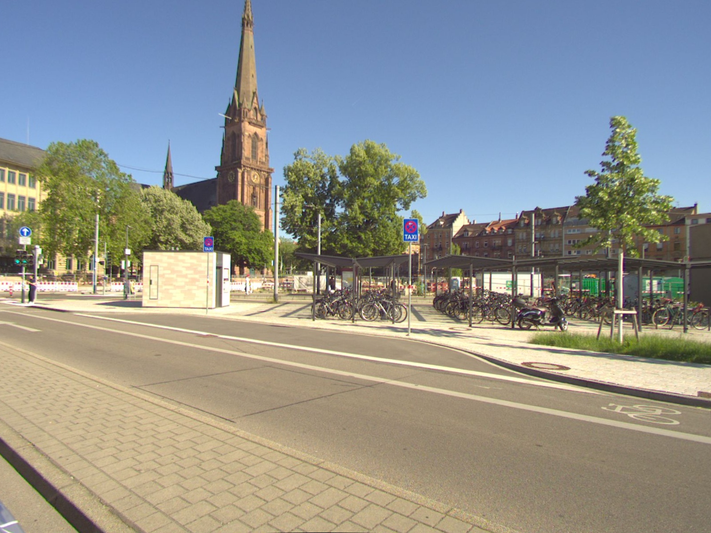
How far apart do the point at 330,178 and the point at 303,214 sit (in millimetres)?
6677

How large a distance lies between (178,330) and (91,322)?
4660mm

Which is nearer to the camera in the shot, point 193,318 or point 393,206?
point 193,318

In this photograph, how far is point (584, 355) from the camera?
9.89 meters

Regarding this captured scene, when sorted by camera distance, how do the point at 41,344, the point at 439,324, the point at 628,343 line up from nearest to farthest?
the point at 41,344 → the point at 628,343 → the point at 439,324

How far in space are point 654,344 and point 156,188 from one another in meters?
75.7

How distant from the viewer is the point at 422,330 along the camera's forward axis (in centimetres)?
1511

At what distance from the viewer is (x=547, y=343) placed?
40.2 feet

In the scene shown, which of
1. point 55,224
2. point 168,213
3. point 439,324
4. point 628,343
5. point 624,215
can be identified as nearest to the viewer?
point 628,343

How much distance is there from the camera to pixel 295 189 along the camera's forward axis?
216 ft

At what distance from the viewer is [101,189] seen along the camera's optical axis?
59.8 metres

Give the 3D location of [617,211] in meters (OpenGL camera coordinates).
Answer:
(6.53, 1.34, -11.61)

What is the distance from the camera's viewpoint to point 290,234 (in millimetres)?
62257

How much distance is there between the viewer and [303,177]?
211 feet

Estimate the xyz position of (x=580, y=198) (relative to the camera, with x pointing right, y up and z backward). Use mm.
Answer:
(6053, 1800, -12476)

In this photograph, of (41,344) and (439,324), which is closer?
(41,344)

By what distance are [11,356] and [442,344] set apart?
8.69 metres

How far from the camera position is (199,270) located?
2159 cm

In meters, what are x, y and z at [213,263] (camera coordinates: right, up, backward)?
(-7.13, 0.16, -21.72)

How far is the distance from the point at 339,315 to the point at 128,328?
7429mm

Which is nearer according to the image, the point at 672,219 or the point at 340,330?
the point at 672,219

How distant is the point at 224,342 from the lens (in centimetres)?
1095

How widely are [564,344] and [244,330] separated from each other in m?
8.93
